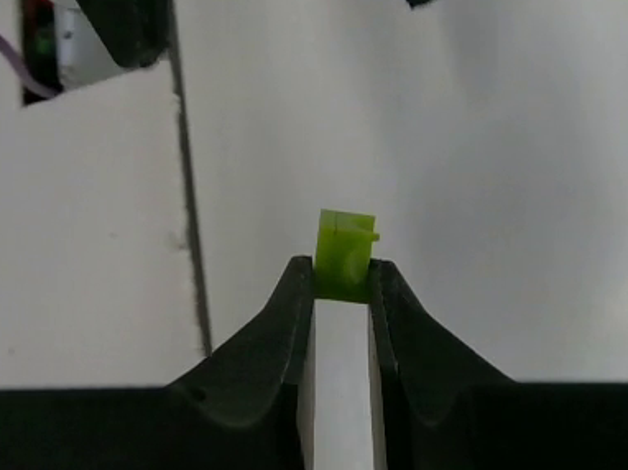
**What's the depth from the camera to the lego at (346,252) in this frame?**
Roughly 13.8 cm.

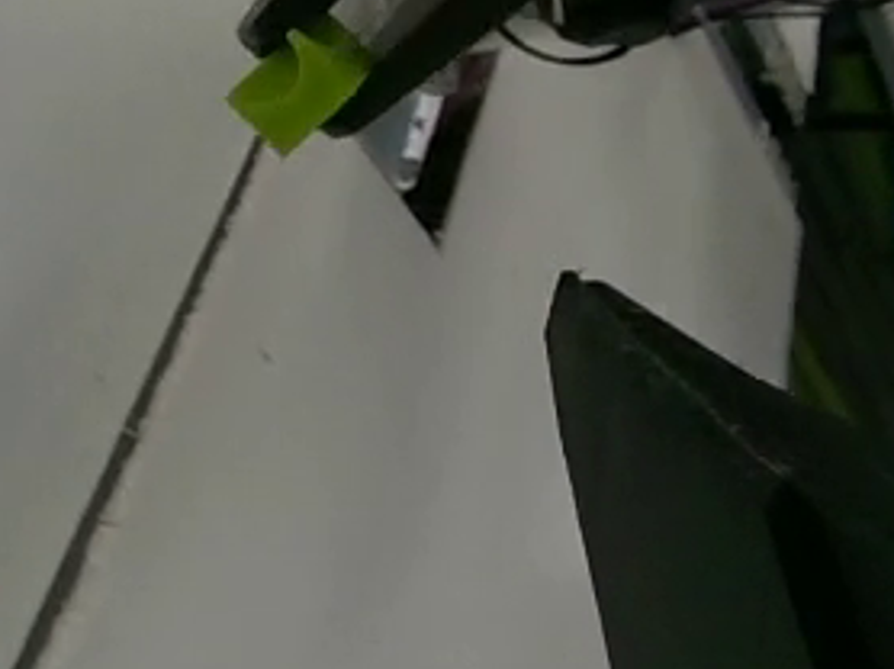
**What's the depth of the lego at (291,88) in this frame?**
Roughly 18.7 cm.

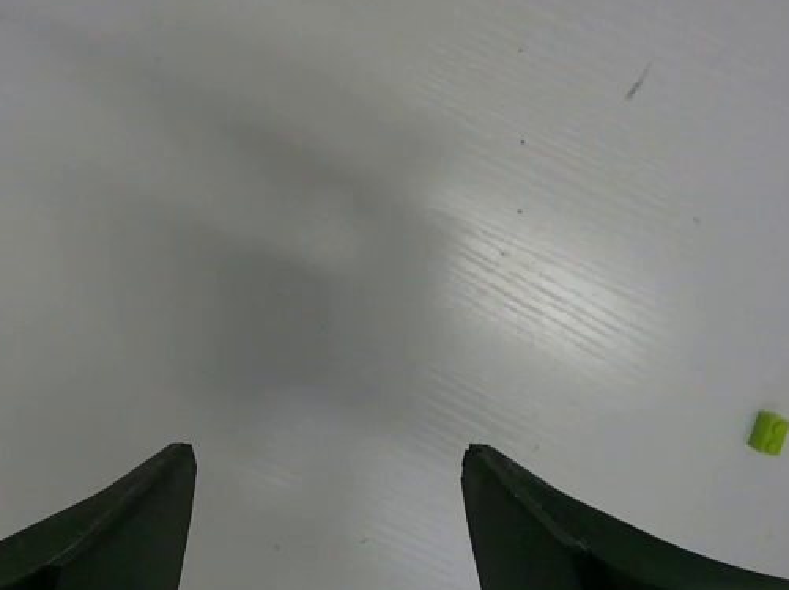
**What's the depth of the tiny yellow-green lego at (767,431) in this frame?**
Roughly 25.9 cm.

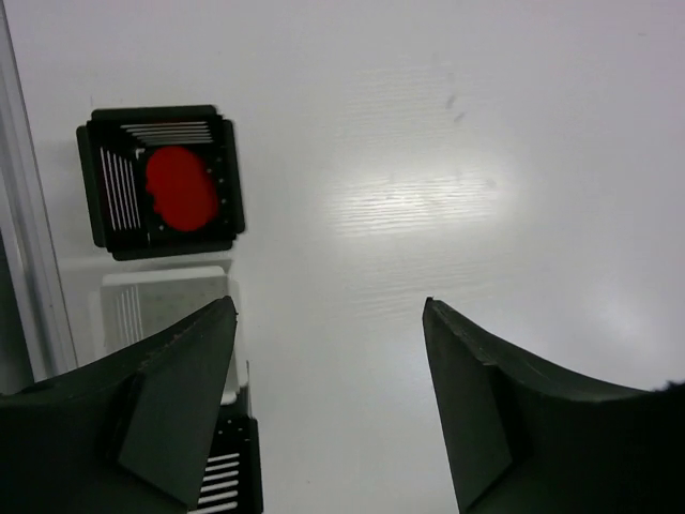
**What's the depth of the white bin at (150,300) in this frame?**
Roughly 25.9 cm.

